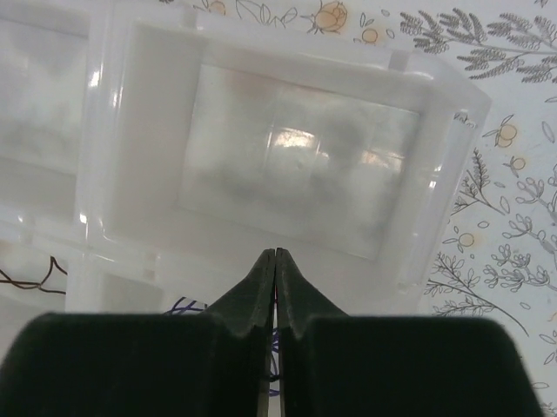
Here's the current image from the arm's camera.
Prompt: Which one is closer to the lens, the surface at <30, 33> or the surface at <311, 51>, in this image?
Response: the surface at <311, 51>

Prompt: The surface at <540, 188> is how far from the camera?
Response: 0.205 metres

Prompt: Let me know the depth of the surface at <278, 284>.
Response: 0.102 metres

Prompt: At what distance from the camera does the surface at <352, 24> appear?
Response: 0.204 metres

